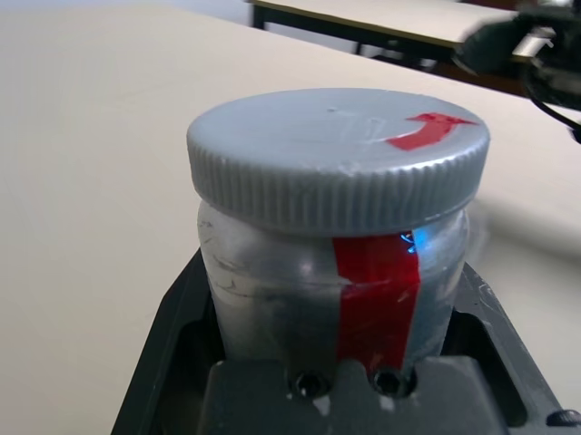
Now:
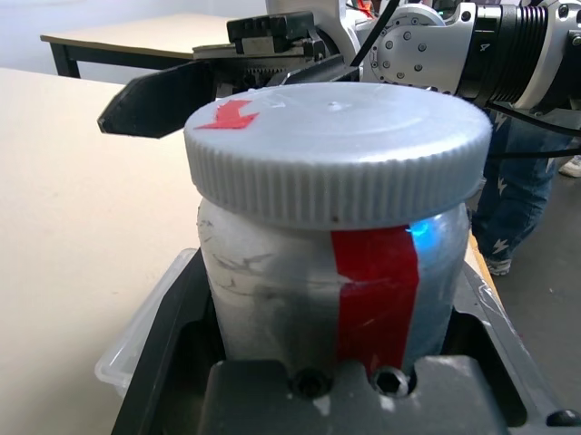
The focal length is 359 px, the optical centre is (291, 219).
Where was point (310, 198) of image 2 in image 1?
moved
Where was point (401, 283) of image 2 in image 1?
on the gripper
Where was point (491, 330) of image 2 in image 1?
on the gripper
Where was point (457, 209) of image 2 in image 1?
on the gripper
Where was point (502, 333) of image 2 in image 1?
on the gripper
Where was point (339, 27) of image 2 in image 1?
out of view
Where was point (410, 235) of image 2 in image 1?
on the gripper
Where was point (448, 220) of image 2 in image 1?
on the gripper
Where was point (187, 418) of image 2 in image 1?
on the gripper
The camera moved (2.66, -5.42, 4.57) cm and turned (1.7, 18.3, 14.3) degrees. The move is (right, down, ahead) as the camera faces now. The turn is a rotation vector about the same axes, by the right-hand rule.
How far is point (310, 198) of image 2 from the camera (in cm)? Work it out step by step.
Match in image 1: it moved, so can't triangulate
Depth ≈ 5.7 cm
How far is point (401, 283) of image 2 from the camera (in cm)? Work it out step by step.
Match in image 1: it moves with the camera, so can't triangulate
Depth ≈ 6.4 cm
